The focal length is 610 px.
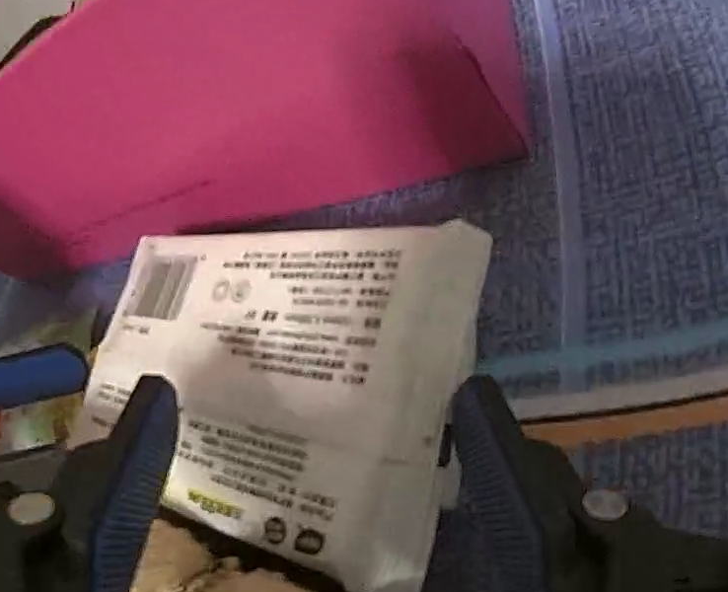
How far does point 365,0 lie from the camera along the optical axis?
0.11 metres

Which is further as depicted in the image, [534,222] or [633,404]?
[534,222]

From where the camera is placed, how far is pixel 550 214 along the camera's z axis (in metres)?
0.15

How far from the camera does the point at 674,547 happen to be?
0.07 metres

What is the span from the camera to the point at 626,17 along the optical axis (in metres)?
0.16

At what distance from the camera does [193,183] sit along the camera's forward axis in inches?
6.81

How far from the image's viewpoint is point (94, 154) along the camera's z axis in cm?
16.0

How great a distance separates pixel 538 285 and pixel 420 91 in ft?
0.18

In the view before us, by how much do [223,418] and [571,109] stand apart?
0.12 meters

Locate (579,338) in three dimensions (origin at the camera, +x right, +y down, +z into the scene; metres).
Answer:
(0.049, 0.010, 0.133)

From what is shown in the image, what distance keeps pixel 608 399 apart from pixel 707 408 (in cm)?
2.3

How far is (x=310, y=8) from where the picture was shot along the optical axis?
0.11 metres

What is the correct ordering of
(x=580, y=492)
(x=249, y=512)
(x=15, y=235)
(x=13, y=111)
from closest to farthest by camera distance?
(x=580, y=492) → (x=249, y=512) → (x=13, y=111) → (x=15, y=235)

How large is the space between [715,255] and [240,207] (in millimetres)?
138

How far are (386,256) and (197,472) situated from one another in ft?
0.21

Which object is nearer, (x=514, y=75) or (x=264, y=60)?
(x=264, y=60)

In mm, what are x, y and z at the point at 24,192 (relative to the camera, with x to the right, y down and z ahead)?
(-116, -34, 182)

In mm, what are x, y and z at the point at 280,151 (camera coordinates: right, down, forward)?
(-22, -39, 157)

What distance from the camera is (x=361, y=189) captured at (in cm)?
17.6

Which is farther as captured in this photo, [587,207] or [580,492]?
[587,207]

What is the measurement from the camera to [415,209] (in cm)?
17.2

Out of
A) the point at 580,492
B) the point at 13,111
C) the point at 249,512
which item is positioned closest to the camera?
the point at 580,492

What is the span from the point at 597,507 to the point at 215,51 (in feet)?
0.38
